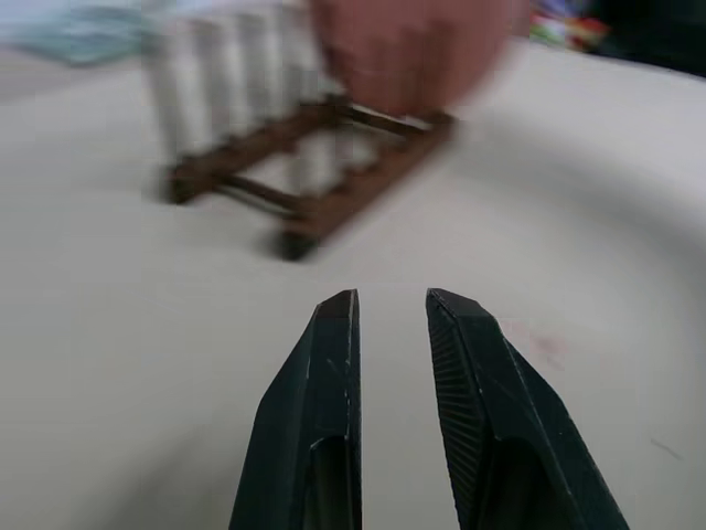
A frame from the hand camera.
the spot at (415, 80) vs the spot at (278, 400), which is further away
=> The spot at (415, 80)
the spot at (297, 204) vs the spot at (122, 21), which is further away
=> The spot at (122, 21)
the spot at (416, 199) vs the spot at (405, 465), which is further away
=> The spot at (416, 199)
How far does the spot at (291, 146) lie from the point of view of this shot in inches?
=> 13.6 in
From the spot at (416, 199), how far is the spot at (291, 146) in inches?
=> 4.5 in
